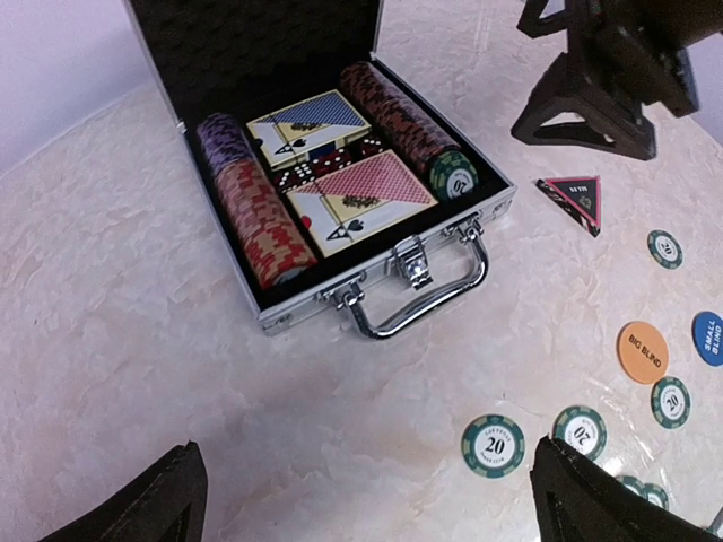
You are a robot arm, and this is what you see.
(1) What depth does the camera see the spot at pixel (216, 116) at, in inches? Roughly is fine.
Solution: 12 in, roughly.
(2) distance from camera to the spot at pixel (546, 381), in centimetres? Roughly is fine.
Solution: About 24 cm.
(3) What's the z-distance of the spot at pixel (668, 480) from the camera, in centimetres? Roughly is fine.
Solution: Maybe 19 cm.
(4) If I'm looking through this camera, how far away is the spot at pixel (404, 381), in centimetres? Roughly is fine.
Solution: The depth is 24 cm.
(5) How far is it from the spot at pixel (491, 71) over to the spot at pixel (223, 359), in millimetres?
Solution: It comes to 409 mm.
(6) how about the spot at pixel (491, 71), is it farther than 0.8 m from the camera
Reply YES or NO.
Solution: NO
